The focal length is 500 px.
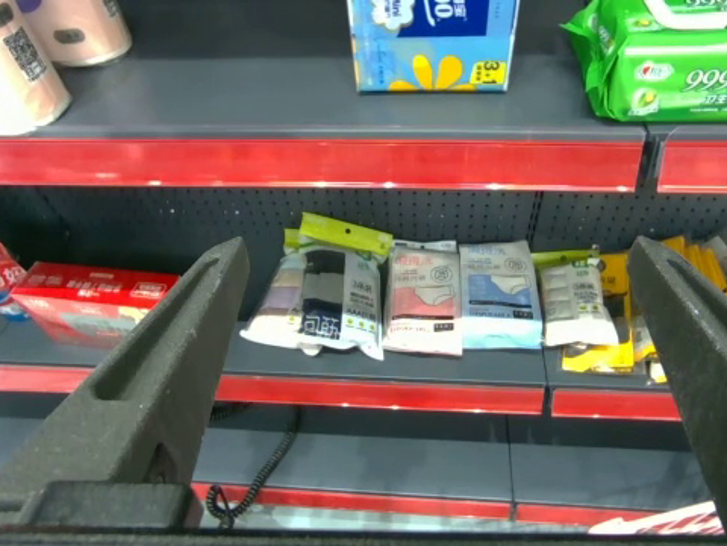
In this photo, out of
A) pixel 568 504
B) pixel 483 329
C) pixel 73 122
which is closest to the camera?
pixel 73 122

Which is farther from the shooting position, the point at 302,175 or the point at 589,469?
the point at 589,469

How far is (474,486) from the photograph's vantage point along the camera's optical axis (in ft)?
3.356

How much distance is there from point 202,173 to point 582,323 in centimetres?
57.0

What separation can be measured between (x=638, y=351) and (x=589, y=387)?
9.4 centimetres

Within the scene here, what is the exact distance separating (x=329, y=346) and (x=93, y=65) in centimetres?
46.7

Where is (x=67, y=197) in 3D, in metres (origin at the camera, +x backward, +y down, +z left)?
(-0.887, -0.129, 0.508)

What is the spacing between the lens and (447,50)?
0.409 meters

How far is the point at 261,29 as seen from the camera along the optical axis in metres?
0.566

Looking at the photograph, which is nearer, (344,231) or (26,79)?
(26,79)

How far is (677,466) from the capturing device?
3.429ft

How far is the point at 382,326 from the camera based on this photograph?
0.785 m

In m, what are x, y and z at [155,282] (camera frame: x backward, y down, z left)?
(-0.729, 0.014, 0.296)

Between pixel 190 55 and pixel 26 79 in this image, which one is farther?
pixel 190 55

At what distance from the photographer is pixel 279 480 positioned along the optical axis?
1045 mm

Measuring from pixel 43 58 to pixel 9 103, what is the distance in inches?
2.00

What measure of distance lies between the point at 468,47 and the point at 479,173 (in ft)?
0.345

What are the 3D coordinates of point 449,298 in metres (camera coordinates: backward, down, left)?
(-0.775, 0.039, -0.134)

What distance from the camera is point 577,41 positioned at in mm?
439

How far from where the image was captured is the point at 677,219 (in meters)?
0.812

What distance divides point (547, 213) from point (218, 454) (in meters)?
0.831

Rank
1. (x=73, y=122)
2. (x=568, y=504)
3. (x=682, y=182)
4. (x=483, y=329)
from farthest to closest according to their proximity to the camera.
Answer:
(x=568, y=504) → (x=483, y=329) → (x=73, y=122) → (x=682, y=182)

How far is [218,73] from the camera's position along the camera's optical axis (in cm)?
49.9
